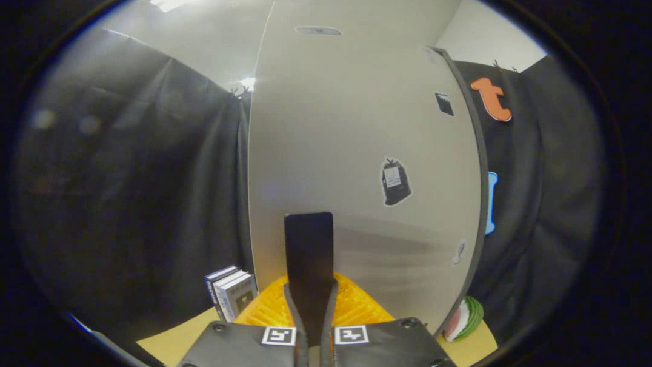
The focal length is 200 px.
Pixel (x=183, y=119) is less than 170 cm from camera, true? Yes
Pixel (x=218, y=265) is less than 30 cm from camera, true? No
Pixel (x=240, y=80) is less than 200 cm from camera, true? Yes
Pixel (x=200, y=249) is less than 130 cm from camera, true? Yes
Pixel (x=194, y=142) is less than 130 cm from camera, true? Yes
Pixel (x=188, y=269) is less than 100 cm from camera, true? Yes
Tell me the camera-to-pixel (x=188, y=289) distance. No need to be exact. 57 cm
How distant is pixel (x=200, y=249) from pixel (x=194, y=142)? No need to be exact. 56 cm
